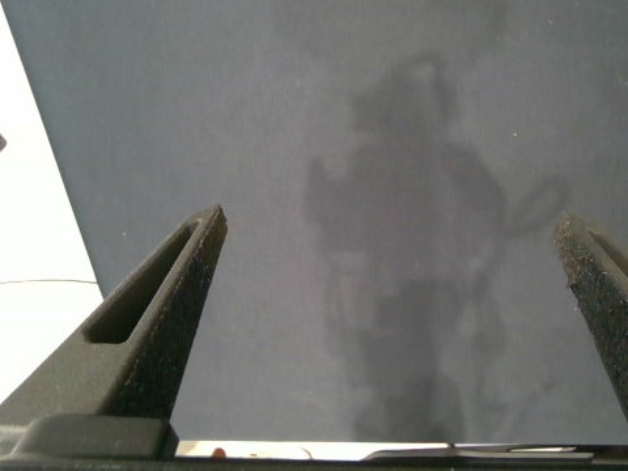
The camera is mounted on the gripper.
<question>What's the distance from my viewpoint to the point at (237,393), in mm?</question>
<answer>374 mm, roughly.</answer>
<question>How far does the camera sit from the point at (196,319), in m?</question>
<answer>Around 0.11 m.</answer>
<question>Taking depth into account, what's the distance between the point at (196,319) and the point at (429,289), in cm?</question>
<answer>roughly 23 cm</answer>
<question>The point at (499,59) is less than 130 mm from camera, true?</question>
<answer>no</answer>
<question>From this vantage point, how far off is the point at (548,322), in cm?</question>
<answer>Roughly 29 cm.</answer>
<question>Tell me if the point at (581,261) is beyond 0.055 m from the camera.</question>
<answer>yes</answer>
